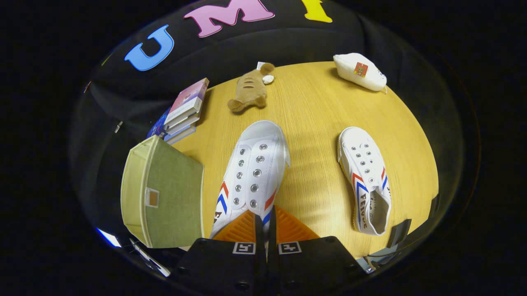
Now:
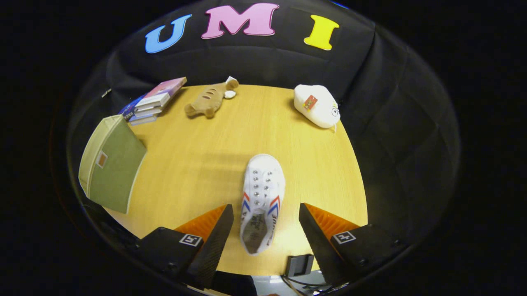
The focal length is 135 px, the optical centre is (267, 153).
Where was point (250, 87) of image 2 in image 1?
[283, 68]
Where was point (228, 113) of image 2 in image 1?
[279, 97]
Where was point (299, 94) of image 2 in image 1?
[344, 63]
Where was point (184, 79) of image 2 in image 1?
[206, 79]
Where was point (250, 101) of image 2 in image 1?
[292, 81]
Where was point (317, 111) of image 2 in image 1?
[367, 76]
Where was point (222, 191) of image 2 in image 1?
[322, 179]
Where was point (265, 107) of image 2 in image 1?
[312, 83]
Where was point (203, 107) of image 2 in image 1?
[251, 98]
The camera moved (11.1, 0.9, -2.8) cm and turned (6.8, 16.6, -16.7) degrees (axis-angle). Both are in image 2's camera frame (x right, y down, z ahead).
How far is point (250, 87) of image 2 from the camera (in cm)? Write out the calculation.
Match in image 1: (283, 68)
Lens distortion: too large to triangulate
Depth by eye ≈ 60.4 cm
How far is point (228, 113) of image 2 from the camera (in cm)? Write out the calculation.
Match in image 1: (279, 97)
Lens distortion: too large to triangulate
Depth by eye ≈ 45.1 cm
